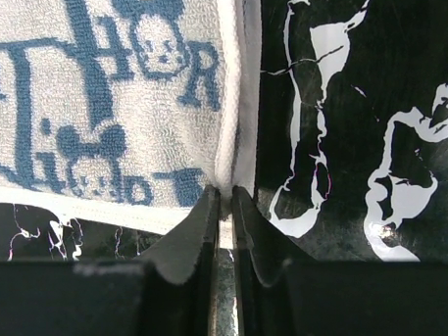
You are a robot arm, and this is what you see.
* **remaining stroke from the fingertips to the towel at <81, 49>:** 43 mm
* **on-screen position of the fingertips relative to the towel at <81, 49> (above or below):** below
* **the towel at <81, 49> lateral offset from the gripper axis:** left by 56 mm
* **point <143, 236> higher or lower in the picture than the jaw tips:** lower
